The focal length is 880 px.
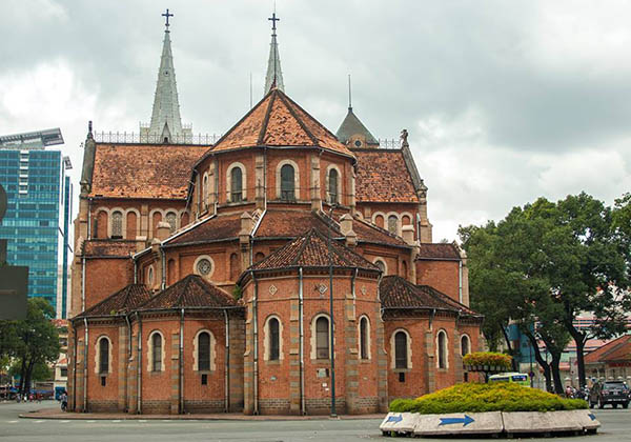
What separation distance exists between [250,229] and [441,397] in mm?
25508

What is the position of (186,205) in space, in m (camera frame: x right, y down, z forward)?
(-10.31, -1.22, 70.12)

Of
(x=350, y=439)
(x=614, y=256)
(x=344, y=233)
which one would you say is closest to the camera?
(x=350, y=439)

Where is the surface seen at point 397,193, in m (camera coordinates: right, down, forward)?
(6.94, -2.37, 74.62)

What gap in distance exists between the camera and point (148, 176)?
73.1 m

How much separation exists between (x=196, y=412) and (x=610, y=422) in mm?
22514

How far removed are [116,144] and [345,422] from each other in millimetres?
45384

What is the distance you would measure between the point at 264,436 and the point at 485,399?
6957mm

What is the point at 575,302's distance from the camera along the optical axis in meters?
67.1

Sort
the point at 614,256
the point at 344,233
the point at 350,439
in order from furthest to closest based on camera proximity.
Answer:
the point at 614,256 → the point at 344,233 → the point at 350,439

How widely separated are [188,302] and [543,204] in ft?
126

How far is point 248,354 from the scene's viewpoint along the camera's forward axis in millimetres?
45312

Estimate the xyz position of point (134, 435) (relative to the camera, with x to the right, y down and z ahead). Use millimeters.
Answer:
(-6013, 7093, 29047)

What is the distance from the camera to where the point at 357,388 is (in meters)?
43.6

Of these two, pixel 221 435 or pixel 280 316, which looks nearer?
pixel 221 435

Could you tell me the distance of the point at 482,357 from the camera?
29516 millimetres

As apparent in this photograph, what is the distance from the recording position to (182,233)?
55.5 meters

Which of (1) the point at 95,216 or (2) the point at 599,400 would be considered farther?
(1) the point at 95,216

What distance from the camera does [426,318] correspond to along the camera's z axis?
49.2 meters

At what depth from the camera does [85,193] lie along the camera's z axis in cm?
7062

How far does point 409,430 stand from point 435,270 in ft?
109

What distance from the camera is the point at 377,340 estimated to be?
4612 cm

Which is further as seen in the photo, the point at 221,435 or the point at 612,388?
the point at 612,388
